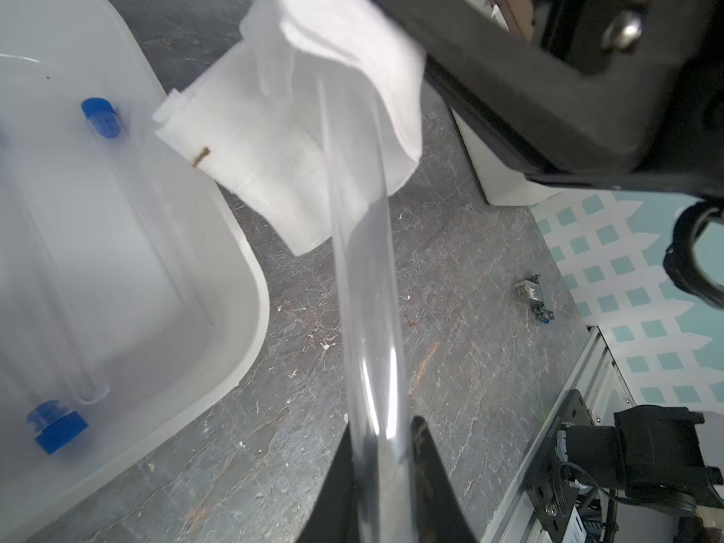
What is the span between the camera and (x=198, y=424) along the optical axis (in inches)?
7.61

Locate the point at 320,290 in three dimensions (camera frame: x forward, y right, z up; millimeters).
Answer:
(268, -35, -15)

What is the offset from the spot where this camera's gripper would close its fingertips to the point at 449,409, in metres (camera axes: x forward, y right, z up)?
(0.209, 0.082, -0.083)

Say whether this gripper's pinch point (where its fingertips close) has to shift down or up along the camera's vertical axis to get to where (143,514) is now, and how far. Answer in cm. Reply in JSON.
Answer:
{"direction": "down", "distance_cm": 7.0}

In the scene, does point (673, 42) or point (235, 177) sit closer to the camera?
point (673, 42)

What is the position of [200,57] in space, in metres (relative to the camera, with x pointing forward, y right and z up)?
(0.274, -0.141, 0.177)

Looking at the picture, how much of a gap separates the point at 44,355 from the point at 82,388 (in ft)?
0.075

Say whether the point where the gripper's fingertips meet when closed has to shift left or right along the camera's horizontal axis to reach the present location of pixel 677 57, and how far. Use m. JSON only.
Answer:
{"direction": "right", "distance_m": 0.058}

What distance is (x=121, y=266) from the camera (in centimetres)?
19.6

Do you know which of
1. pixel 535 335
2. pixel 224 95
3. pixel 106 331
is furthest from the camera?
pixel 535 335

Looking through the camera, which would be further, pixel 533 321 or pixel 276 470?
pixel 533 321

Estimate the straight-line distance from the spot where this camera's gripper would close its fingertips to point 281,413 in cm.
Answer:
14.6

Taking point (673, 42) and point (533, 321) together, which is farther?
point (533, 321)

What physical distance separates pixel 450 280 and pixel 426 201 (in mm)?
103

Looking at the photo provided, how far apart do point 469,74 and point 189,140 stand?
0.102 meters

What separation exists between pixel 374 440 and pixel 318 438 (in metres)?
0.172

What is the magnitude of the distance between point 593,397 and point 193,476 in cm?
57.2

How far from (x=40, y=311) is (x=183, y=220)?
0.264ft

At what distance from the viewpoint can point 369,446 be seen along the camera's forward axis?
0.252ft

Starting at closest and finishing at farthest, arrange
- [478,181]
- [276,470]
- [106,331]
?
[106,331] → [276,470] → [478,181]

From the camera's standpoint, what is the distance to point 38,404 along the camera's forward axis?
16.0cm

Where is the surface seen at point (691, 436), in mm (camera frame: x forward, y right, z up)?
(281, 328, -154)

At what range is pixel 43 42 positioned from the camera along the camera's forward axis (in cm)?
19.1

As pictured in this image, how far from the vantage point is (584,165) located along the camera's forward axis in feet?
0.232

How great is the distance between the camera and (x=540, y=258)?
0.539 m

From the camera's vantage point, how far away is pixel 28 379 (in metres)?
0.162

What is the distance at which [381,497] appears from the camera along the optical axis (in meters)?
0.072
